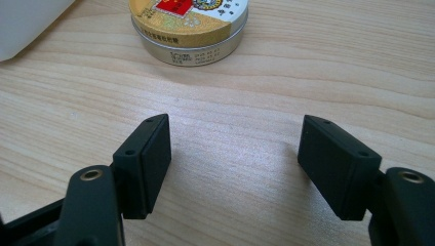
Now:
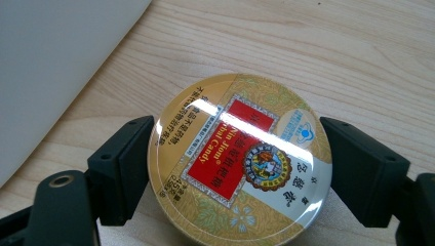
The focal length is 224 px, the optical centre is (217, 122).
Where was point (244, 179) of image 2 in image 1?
[192, 7]
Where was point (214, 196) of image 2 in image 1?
[173, 14]
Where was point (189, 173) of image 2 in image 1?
[156, 6]
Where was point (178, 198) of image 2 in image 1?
[150, 17]
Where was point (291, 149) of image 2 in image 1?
out of view
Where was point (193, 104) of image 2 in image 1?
out of view
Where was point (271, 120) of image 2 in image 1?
out of view
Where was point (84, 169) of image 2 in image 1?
[83, 42]
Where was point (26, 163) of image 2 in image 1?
[37, 43]
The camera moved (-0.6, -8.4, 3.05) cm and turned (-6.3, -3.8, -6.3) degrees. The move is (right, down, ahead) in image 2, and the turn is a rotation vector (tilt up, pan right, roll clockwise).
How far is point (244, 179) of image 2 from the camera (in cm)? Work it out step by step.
Same point in image 1: (192, 7)
Lens distortion: small
Corrected for the turn = (192, 7) rotated by (6.3, 3.8, 6.3) degrees = (221, -27)
Disparity in y = -27 - 179 = -206 px
Pixels from centre = -27 - 122 = -149 px
Depth = (focal length × move down - pixels from centre × move ahead) / disparity = (224 × (-8.4) - (-149) × 3.05) / (-206) = (-1881.6 - (-454.45)) / (-206) = -1427.15 / (-206) = 6.9 cm
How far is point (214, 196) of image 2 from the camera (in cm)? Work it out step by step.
Same point in image 1: (173, 14)
Lens distortion: small
Corrected for the turn = (173, 14) rotated by (6.3, 3.8, 6.3) degrees = (200, -21)
Disparity in y = -21 - 196 = -217 px
Pixels from centre = -21 - 122 = -143 px
Depth = (focal length × move down - pixels from centre × move ahead) / disparity = (224 × (-8.4) - (-143) × 3.05) / (-217) = (-1881.6 - (-436.15)) / (-217) = -1445.45 / (-217) = 6.7 cm
